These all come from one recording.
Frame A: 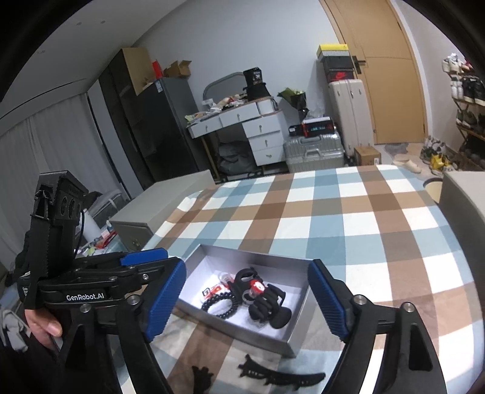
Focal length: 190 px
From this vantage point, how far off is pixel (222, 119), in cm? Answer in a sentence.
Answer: The camera depth at pixel (222, 119) is 163.7 centimetres.
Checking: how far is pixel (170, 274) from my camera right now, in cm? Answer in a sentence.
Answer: Along the camera's viewing axis, pixel (170, 274) is 9.1 centimetres out.
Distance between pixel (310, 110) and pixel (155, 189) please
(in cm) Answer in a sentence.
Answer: Pixel (155, 189) lies at a distance from pixel (310, 110) of about 174.7 centimetres.
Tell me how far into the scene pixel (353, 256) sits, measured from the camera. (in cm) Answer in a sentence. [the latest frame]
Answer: Along the camera's viewing axis, pixel (353, 256) is 23.9 centimetres out.
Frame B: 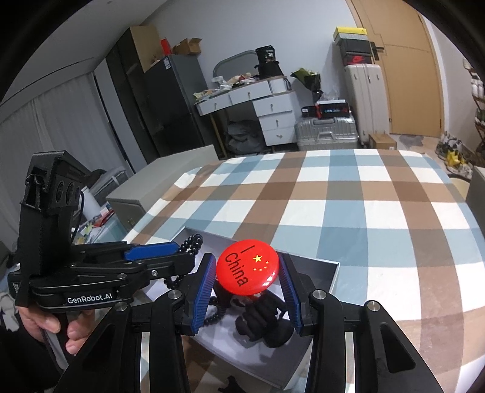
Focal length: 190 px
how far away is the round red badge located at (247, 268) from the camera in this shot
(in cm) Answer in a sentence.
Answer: Relative to the camera, the round red badge located at (247, 268) sits at a depth of 11.4 centimetres.
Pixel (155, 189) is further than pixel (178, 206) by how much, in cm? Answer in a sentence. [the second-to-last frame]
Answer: Pixel (155, 189) is more remote from the camera than pixel (178, 206) by 20.8 centimetres.
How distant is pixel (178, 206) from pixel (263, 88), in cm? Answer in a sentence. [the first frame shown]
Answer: Between pixel (263, 88) and pixel (178, 206), the distance is 145.1 centimetres.
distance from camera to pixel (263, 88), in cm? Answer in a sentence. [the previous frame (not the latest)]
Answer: Seen from the camera, pixel (263, 88) lies at a depth of 144.9 centimetres.
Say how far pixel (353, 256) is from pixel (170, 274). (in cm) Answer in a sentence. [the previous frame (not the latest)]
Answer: The real-world distance between pixel (353, 256) and pixel (170, 274) is approximately 25.0 centimetres.
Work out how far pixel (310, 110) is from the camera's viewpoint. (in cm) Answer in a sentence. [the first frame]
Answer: Pixel (310, 110) is at a depth of 172.9 centimetres.
